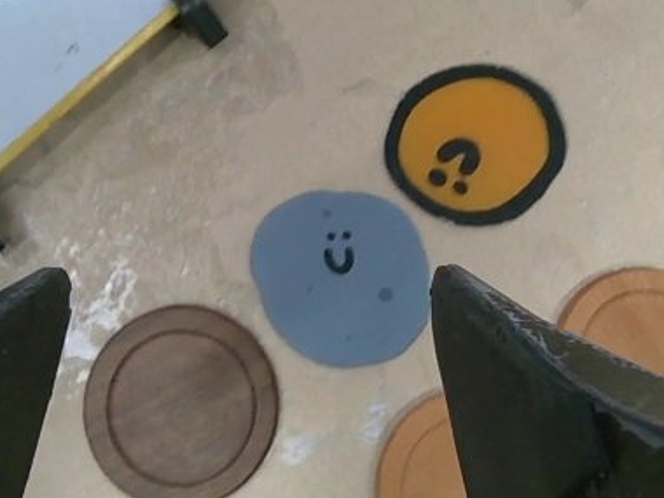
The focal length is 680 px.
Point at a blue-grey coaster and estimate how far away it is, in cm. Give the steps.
Pixel: (338, 276)
Opposite edges: (339, 193), (339, 367)
Apparent size = 367 - 193 = 174 px
Physical size ≈ 8.3 cm
Depth = focal length * physical size / apparent size = 680 * 8.3 / 174 = 32.4 cm
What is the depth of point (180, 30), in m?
0.355
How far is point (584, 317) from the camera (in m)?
0.316
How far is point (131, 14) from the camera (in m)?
0.324
